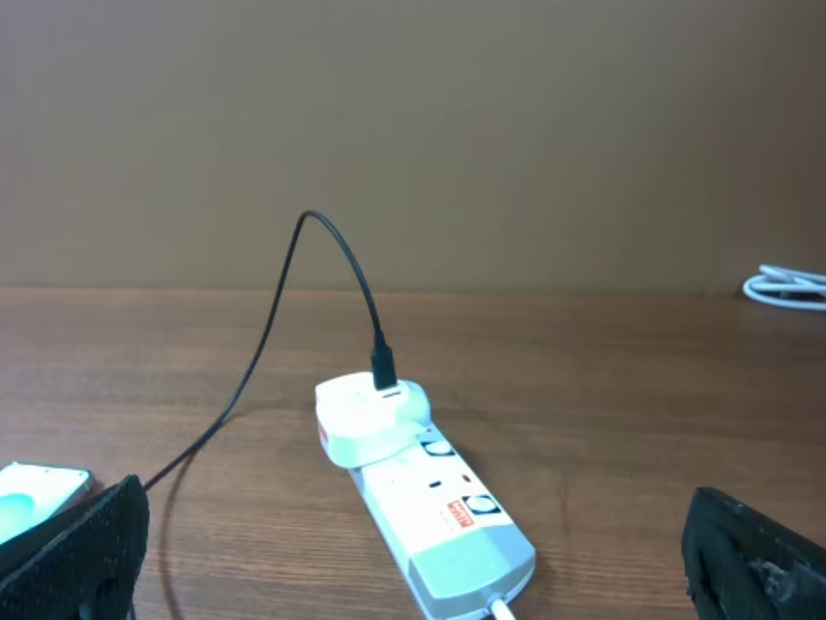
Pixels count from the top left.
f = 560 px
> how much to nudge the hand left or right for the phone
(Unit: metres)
left: 0.246
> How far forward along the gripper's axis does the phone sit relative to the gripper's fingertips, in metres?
0.197
